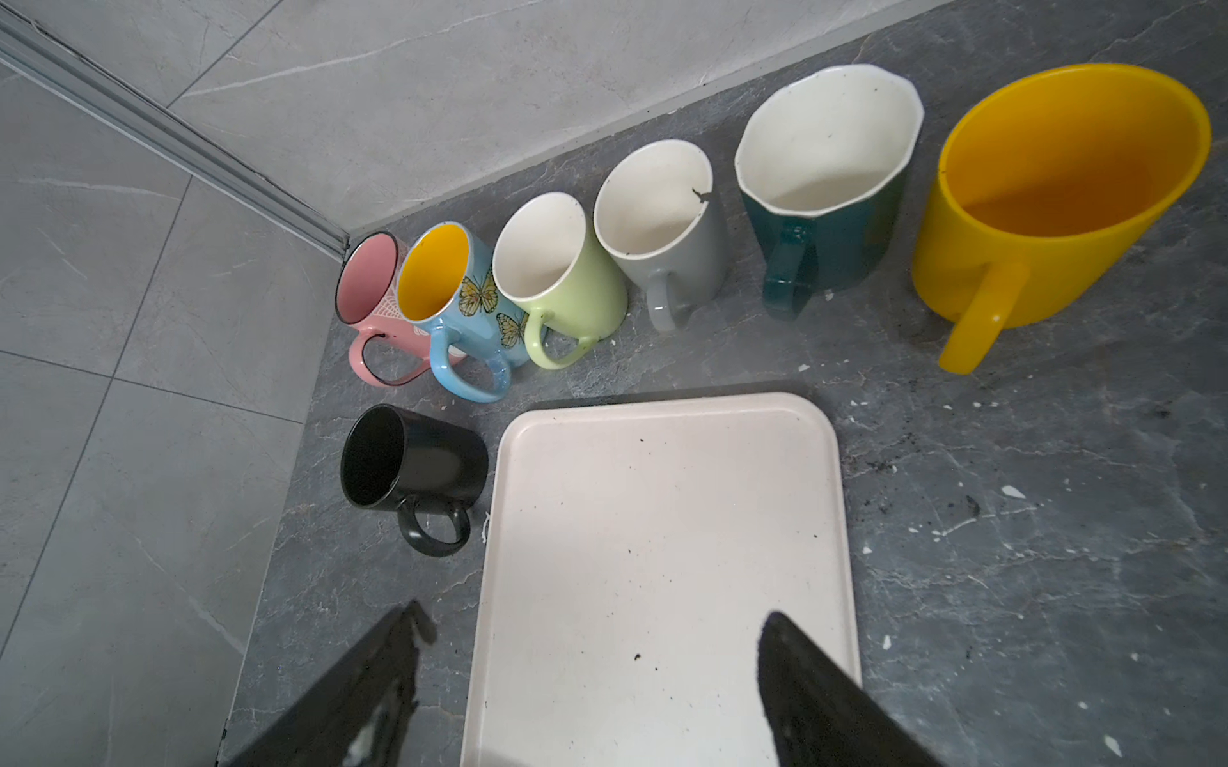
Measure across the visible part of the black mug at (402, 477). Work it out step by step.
Actual size ~ 11.7 cm
Opposite edges: (342, 458), (474, 500)
Apparent size = sqrt((474 - 342)**2 + (500 - 458)**2) = 139 px
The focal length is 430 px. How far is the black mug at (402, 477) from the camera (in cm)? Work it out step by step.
Depth = focal length * actual size / apparent size = 430 * 11.7 / 139 = 36.2 cm
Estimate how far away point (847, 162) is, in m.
0.27
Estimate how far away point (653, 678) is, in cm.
28.9
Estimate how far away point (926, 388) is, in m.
0.26
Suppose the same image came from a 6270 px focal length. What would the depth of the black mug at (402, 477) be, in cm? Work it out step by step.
Depth = focal length * actual size / apparent size = 6270 * 11.7 / 139 = 527.8 cm
